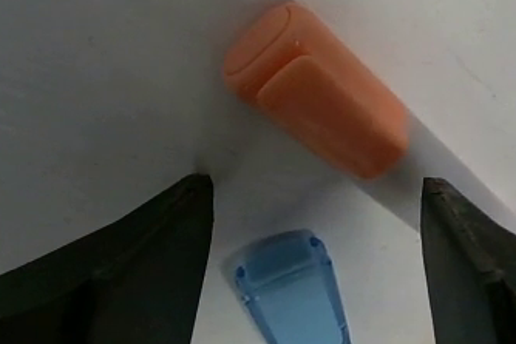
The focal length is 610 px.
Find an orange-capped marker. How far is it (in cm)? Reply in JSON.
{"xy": [319, 93], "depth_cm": 12.3}
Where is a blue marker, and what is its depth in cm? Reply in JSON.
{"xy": [298, 318], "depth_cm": 17.5}
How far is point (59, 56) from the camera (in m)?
0.118
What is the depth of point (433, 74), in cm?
15.4
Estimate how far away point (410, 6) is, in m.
0.139
